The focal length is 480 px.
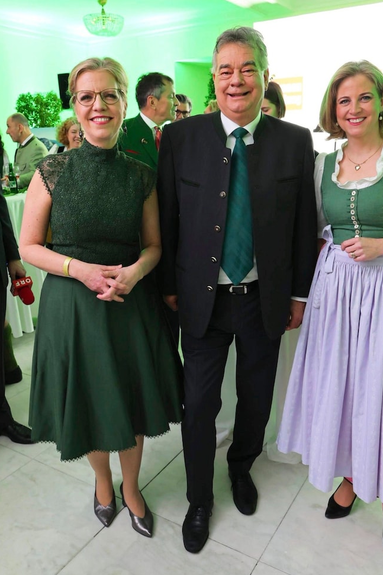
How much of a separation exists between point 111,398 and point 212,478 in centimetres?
62

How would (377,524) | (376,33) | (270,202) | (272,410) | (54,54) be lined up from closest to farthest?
(270,202) → (377,524) → (272,410) → (376,33) → (54,54)

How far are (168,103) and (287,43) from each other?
4.81m

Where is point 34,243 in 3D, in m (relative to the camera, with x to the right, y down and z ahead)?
(-0.51, -0.14, 1.56)

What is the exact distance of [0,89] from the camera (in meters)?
7.94

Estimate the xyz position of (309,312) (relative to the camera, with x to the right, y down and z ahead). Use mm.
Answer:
(430, 90, 1740)

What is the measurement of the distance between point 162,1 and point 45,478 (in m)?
7.09

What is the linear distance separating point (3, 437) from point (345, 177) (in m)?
2.10

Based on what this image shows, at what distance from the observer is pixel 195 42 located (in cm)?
791

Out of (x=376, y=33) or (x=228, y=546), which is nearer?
(x=228, y=546)

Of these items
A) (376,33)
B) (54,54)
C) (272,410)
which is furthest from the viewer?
(54,54)

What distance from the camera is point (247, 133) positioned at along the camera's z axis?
1607 mm

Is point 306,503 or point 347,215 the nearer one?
point 347,215

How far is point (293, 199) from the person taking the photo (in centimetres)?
161

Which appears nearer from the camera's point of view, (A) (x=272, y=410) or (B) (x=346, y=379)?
(B) (x=346, y=379)

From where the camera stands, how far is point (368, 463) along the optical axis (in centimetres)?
165

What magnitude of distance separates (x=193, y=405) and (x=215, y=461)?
2.21ft

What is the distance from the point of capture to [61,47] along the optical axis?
8871 mm

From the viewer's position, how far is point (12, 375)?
3035mm

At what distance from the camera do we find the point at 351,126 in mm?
1545

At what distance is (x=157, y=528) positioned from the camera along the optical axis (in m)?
1.89

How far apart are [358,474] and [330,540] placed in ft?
1.04

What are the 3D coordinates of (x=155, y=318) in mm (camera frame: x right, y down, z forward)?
(-127, 110, 1694)
